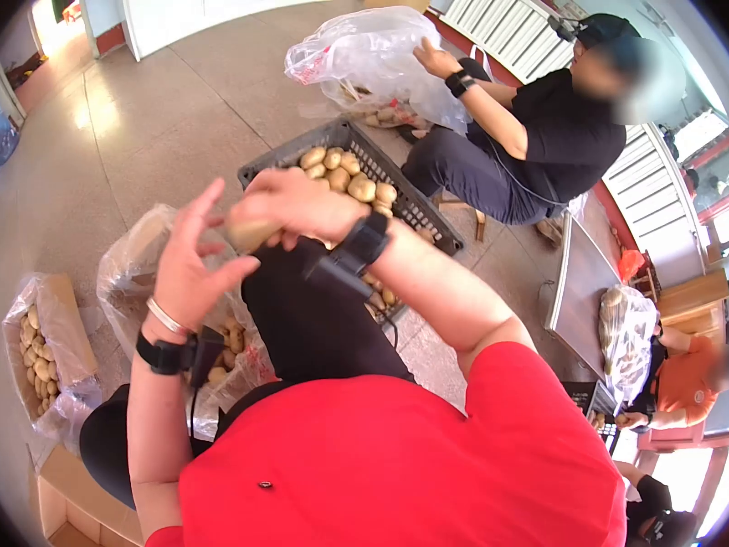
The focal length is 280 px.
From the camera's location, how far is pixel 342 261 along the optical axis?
27.2 cm

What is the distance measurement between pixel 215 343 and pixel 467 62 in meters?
1.102

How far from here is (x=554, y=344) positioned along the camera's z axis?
98.0 cm

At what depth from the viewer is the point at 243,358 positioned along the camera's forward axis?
531 mm

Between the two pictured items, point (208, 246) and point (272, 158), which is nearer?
point (208, 246)

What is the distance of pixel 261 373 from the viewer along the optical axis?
539 millimetres

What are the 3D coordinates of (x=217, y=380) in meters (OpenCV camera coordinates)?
(-0.354, 0.257, 0.575)

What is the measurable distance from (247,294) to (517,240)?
1098mm

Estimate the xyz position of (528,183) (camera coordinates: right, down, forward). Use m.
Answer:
(0.453, -0.251, 0.647)

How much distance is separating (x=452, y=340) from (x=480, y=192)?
0.489 m

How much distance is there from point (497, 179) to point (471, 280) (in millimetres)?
504

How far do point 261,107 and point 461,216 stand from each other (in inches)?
36.20

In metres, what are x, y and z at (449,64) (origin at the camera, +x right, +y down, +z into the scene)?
(0.187, -0.458, 0.467)

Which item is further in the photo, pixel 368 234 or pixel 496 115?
pixel 496 115

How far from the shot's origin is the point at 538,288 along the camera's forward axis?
3.541 ft

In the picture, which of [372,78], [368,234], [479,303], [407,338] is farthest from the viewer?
[407,338]

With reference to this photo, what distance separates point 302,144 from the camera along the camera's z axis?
0.637m

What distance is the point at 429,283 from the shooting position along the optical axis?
27.3 centimetres

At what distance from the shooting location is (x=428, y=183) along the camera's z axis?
62.9 cm

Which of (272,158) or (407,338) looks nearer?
(272,158)

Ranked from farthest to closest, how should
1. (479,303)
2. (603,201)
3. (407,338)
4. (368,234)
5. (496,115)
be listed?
1. (603,201)
2. (407,338)
3. (496,115)
4. (479,303)
5. (368,234)

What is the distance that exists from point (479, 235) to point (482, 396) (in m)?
0.897

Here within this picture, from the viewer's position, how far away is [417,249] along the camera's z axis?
27.3 centimetres
